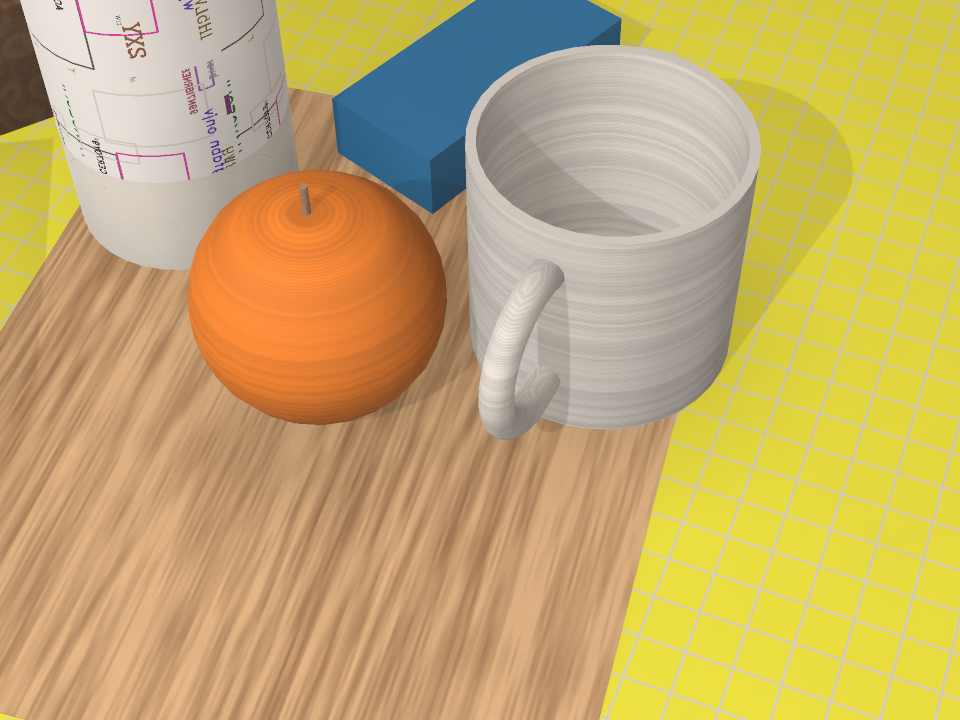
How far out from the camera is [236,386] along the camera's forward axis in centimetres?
45.0

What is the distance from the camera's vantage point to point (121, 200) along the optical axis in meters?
0.502

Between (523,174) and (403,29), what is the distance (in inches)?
5.39

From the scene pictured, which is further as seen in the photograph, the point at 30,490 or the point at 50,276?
the point at 50,276

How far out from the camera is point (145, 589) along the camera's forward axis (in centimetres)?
44.3

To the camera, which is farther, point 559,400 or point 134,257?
point 134,257

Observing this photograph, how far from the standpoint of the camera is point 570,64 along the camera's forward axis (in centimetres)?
46.9

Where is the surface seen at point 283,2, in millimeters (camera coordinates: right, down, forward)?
(-77, -141, 616)

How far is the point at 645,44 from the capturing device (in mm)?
596

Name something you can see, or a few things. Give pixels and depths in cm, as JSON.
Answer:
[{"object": "mug", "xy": [604, 294], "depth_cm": 43.1}]

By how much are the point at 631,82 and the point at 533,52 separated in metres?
0.087

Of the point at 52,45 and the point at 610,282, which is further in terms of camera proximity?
the point at 52,45

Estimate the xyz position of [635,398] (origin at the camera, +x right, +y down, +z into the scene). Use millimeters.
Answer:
(46, 12, 467)

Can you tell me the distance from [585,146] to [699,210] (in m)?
0.041

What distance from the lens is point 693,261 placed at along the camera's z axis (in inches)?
16.87

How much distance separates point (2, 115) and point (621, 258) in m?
0.261

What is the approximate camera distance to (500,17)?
567mm

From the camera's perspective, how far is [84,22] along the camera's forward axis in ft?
1.463
